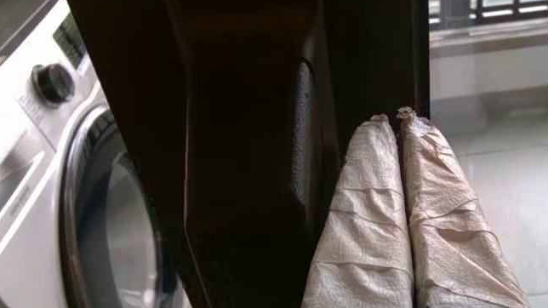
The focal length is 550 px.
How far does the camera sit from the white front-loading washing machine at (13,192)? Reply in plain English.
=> The white front-loading washing machine at (13,192) lies at roughly 26.2 inches from the camera.
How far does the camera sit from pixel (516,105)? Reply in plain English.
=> Pixel (516,105) lies at roughly 73.6 inches from the camera.
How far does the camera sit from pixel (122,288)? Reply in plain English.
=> Pixel (122,288) lies at roughly 37.8 inches from the camera.
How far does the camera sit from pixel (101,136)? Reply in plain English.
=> Pixel (101,136) lies at roughly 33.8 inches from the camera.
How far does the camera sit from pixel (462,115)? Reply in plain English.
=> Pixel (462,115) lies at roughly 74.3 inches from the camera.
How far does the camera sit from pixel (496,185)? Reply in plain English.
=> Pixel (496,185) lies at roughly 63.3 inches from the camera.
